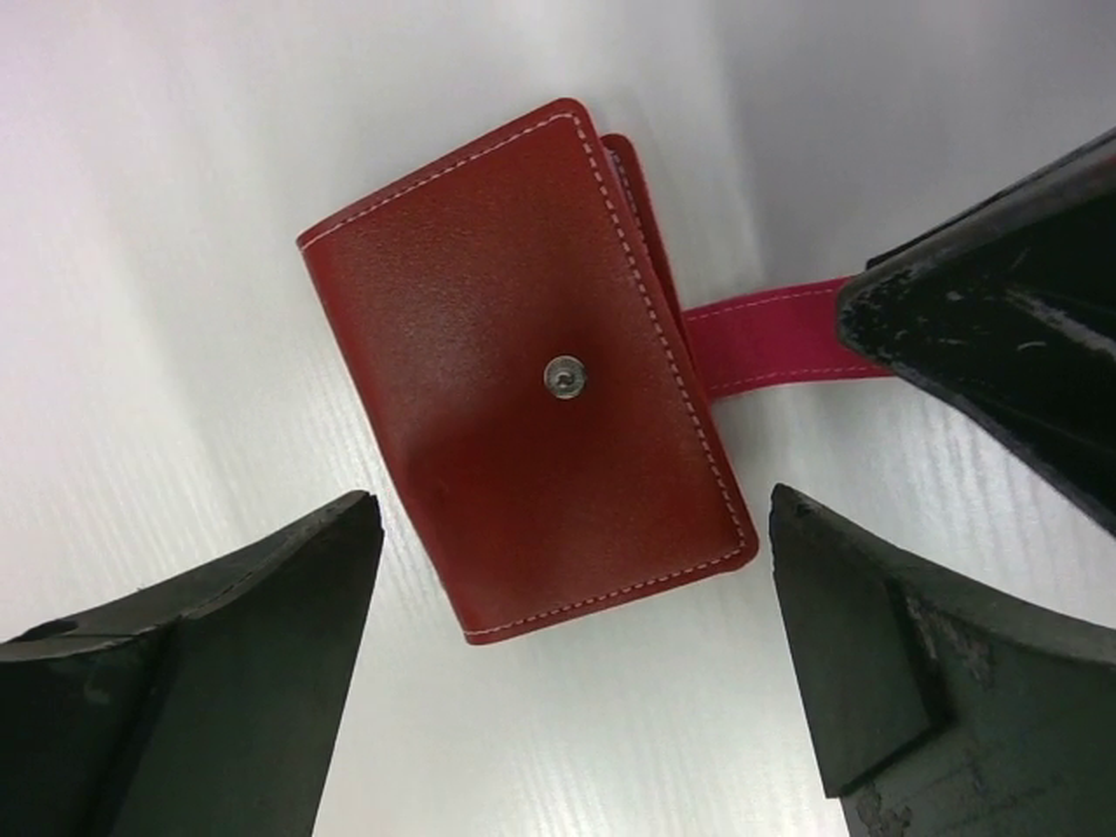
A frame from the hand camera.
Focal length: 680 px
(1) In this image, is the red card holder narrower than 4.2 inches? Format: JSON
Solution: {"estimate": true}
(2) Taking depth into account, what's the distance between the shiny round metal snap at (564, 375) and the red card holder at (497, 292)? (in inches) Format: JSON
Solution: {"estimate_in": 1}
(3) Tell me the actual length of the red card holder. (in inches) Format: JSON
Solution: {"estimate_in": 4}
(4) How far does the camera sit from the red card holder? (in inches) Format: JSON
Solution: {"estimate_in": 6}
